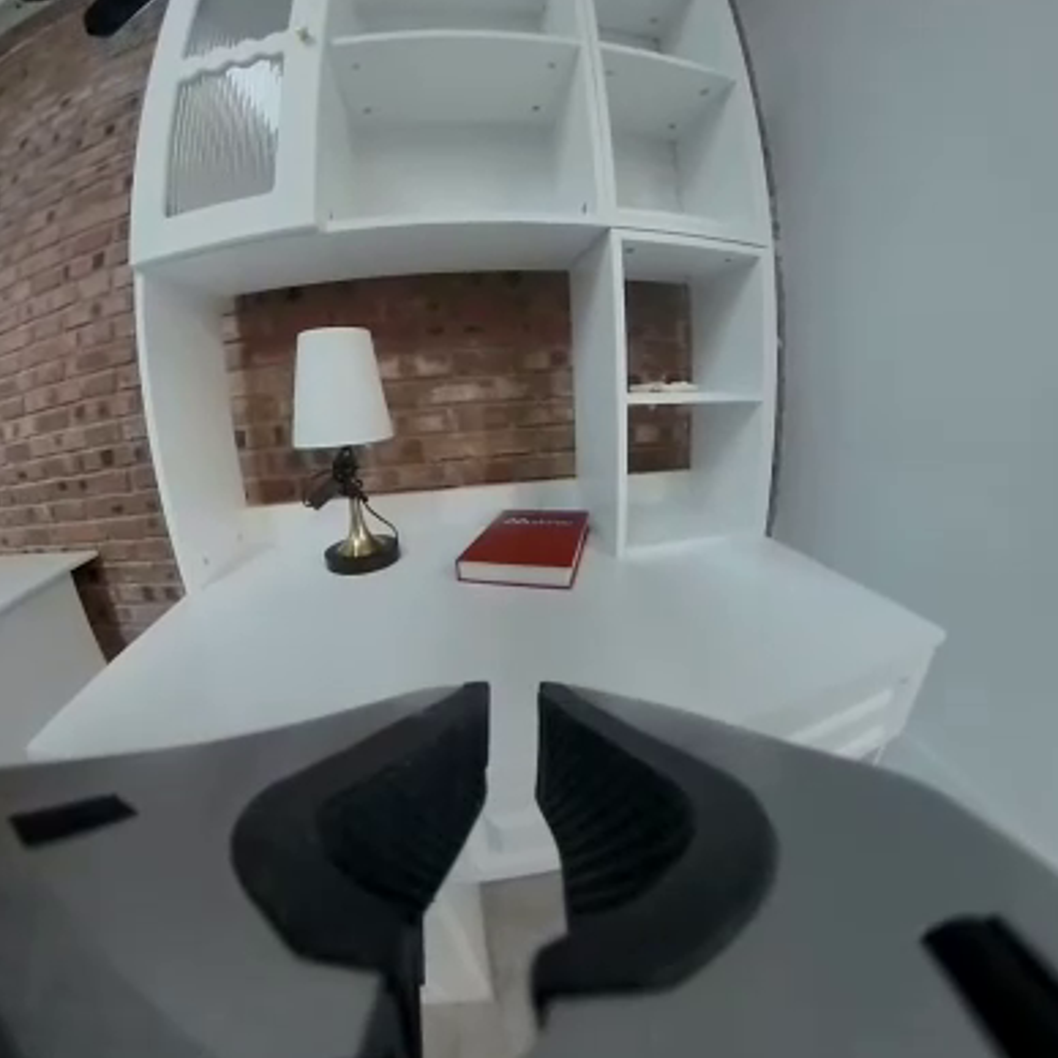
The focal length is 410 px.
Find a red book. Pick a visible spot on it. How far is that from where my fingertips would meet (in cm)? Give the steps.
Where the fingertips would meet: pixel (485, 678), depth ≈ 10.7 cm
Red book: pixel (524, 546), depth ≈ 64.3 cm
Forward = object depth - fingertip depth = 64.3 - 10.7 = 53.6 cm
Right of the fingertips ≈ 3.0 cm
Down from the fingertips ≈ 4.4 cm
Total distance = √(forward² + right² + down²) = √(53.6² + 3.0² + 4.4²) = 53.9 cm
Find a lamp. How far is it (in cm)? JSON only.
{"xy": [342, 443], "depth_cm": 57.4}
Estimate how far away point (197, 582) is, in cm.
58.0
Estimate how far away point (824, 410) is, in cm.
83.6
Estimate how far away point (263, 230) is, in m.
0.453
